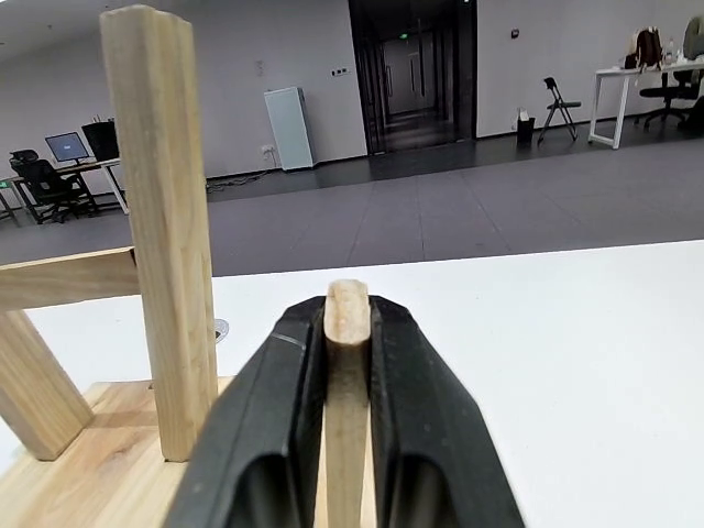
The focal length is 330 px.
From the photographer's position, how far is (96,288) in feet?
0.55

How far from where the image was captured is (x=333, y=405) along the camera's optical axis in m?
0.09

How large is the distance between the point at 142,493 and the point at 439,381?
0.584ft

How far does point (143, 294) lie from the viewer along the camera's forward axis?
0.449 ft

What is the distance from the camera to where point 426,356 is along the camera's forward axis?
0.221 ft

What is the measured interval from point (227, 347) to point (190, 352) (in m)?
0.15

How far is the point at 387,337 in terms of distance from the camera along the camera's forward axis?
0.07 metres

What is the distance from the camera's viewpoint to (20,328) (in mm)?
185

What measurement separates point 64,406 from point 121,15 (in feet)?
0.71

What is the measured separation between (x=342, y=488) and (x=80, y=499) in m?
0.15

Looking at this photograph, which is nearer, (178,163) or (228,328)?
(178,163)

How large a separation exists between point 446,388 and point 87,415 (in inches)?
9.99

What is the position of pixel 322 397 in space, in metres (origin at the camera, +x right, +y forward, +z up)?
(-0.007, 0.082, -0.028)

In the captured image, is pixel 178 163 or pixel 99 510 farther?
pixel 99 510

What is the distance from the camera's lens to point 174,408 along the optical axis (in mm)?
163

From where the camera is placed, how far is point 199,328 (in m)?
0.15

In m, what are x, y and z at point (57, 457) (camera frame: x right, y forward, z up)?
(-0.174, 0.197, -0.104)

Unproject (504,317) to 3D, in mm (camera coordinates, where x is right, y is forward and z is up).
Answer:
(123, 266, -27)

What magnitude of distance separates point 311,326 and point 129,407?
212mm

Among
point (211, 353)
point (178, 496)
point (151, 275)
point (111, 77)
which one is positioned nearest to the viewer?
point (178, 496)

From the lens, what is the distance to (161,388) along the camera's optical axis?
0.16 metres

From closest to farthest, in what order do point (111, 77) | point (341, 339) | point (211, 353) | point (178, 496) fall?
point (178, 496), point (341, 339), point (111, 77), point (211, 353)

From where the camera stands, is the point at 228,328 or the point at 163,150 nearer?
the point at 163,150
